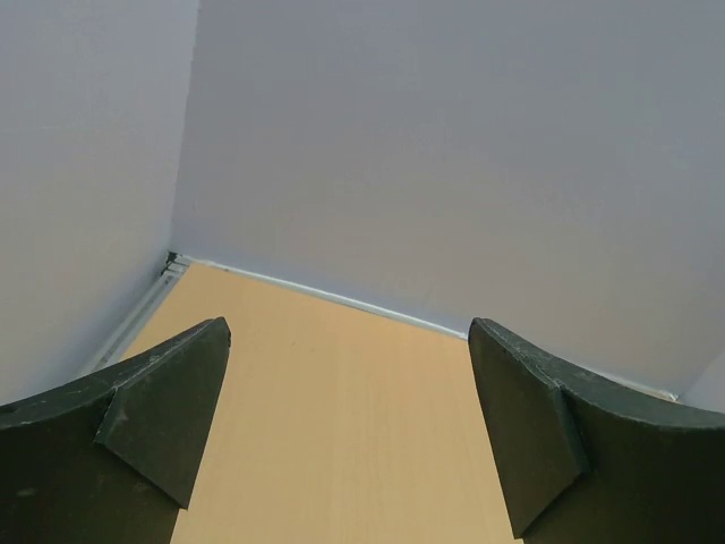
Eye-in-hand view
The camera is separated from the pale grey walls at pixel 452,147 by 29.3 in.
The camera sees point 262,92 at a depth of 27.9 in.
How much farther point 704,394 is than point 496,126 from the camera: 10.0 in.
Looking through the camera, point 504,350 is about 4.5 in away.
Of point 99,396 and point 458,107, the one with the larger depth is point 458,107.
